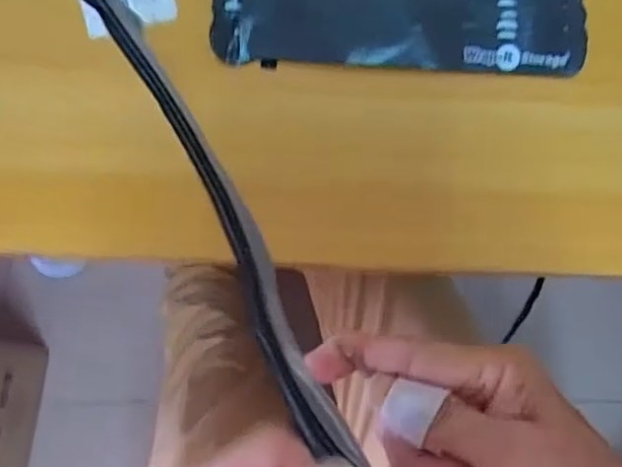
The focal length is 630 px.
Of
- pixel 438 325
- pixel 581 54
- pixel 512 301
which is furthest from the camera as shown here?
pixel 512 301

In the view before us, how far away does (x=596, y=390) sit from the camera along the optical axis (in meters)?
0.802

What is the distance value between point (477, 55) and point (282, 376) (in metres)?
0.236

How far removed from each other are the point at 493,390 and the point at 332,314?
0.897 feet

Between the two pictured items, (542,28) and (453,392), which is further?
(542,28)

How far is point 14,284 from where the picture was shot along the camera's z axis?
841mm

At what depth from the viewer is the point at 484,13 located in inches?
13.70

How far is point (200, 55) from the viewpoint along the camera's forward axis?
359 mm

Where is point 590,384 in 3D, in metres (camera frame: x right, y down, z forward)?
(0.373, 0.201, 0.806)

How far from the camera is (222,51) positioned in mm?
343

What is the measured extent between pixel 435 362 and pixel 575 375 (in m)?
0.684

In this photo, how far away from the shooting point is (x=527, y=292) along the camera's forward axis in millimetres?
804

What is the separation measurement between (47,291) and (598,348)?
744 millimetres

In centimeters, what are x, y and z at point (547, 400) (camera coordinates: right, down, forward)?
(8.1, 5.7, 20.8)

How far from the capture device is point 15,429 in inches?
28.43

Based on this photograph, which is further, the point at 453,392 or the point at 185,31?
the point at 185,31

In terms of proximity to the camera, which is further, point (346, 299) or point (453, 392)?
point (346, 299)

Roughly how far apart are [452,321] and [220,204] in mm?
304

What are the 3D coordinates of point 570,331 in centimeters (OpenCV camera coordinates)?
(34.8, 13.1, 81.6)

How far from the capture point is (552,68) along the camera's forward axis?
13.42 inches

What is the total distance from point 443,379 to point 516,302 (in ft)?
2.062

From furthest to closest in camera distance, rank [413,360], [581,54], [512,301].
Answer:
[512,301] → [581,54] → [413,360]

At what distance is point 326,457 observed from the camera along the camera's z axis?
0.576ft
